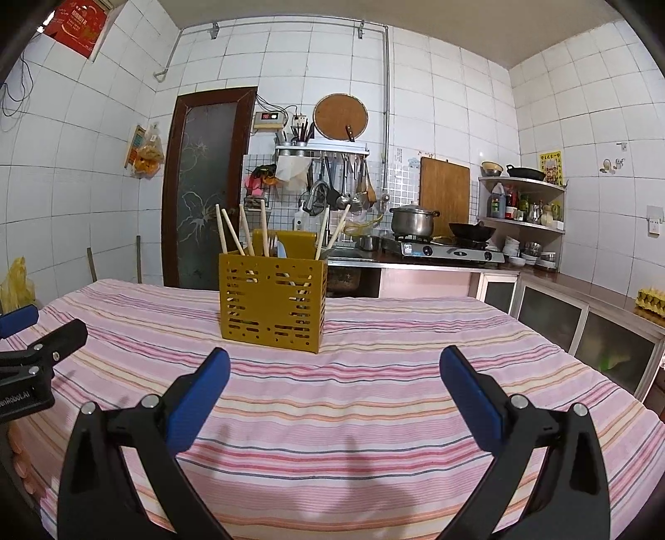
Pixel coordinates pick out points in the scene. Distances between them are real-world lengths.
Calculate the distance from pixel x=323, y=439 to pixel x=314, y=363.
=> Roughly 0.129 m.
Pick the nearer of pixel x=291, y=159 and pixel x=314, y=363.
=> pixel x=314, y=363
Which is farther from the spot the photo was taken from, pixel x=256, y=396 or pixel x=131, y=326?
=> The farther one is pixel x=131, y=326.
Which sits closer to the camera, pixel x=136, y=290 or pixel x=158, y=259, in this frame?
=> The nearer one is pixel x=136, y=290.
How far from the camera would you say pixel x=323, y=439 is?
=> The camera is 0.190 m from pixel x=323, y=439.
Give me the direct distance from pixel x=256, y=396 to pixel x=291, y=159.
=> 1.448 m
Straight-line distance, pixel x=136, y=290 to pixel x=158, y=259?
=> Estimated: 1.427 m.
